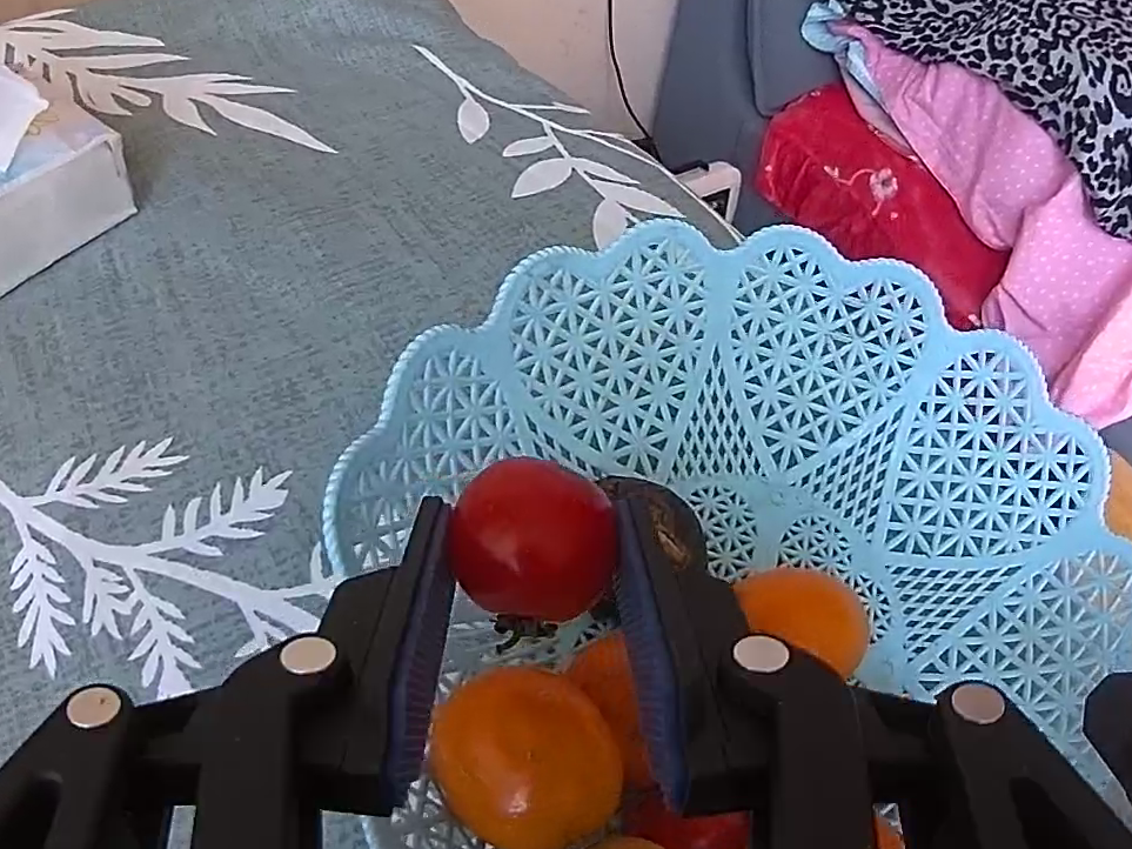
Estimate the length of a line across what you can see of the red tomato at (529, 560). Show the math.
Actual size: about 2.5 cm
Endpoints: (522, 616), (544, 461)
Size in the image = sqrt((544 - 522)^2 + (616 - 461)^2) = 157 px
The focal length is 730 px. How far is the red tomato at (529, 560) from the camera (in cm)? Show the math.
Distance = focal length * actual size / size in the image = 730 * 2.5 / 157 = 11.6 cm
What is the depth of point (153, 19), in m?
0.37
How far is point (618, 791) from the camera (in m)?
0.12
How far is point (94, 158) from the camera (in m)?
0.24
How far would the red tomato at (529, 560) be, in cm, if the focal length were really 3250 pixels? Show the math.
Distance = focal length * actual size / size in the image = 3250 * 2.5 / 157 = 51.8 cm
